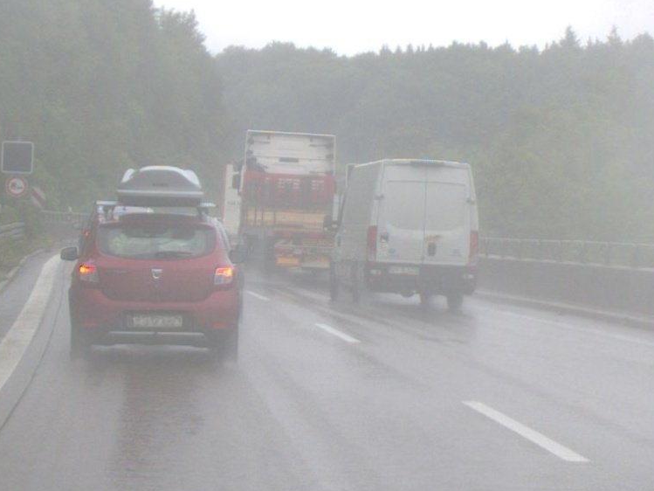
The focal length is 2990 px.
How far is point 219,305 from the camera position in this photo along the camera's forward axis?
29.1 meters

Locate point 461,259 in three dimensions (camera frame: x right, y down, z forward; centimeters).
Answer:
(229, 23, 5090)

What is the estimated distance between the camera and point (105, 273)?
29.2 metres

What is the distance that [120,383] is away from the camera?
94.9 feet

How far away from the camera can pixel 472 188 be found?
51.0 meters

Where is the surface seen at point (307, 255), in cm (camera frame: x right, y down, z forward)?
(-45, 23, 6911)

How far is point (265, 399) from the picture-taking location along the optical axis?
79.7 feet

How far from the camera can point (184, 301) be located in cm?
2898

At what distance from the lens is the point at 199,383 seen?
29.1 meters

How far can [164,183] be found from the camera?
29.3m

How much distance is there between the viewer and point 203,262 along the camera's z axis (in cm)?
2903
